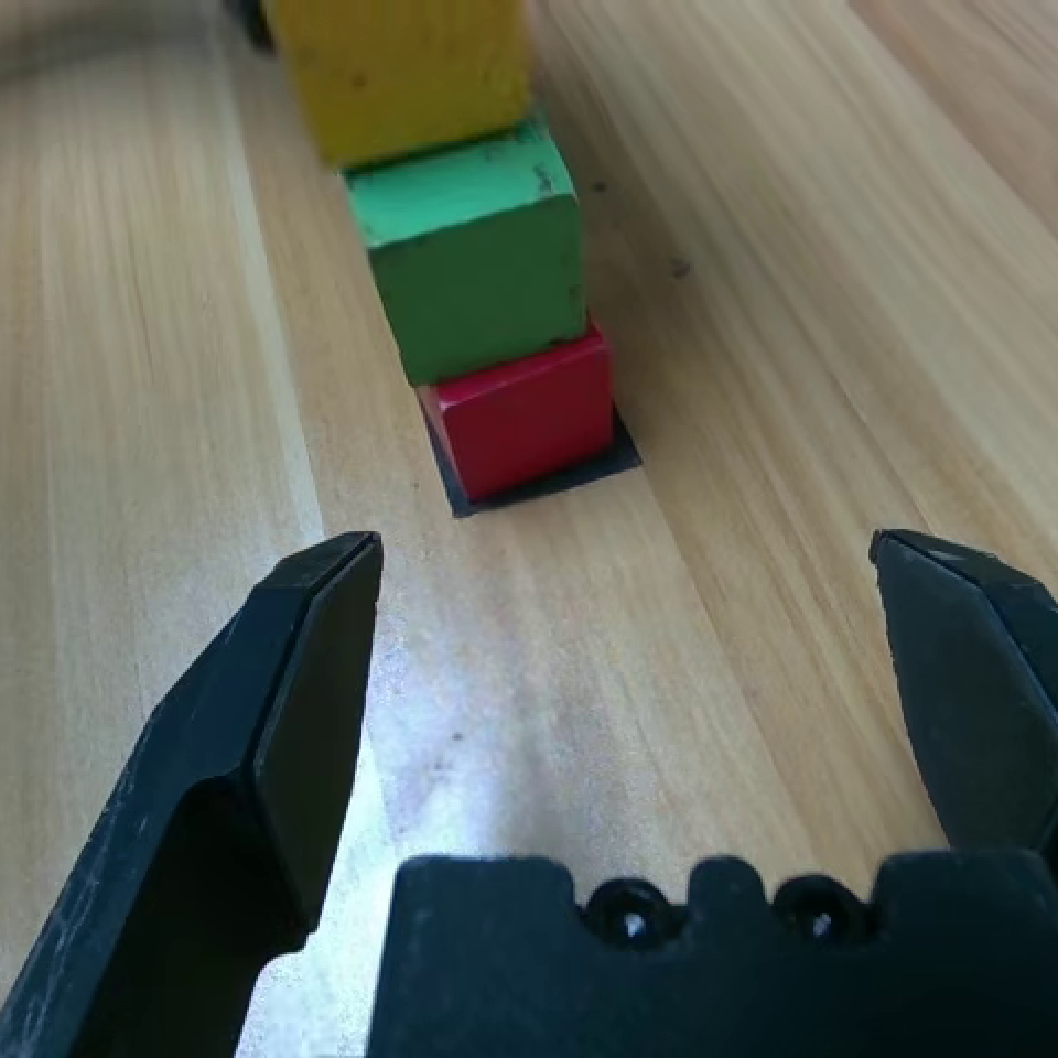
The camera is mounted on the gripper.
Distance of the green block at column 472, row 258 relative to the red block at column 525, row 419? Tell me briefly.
Around 1.7 in.
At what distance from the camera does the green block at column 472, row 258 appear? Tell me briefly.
Maybe 6.3 in.
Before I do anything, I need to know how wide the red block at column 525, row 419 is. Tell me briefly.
1.6 in
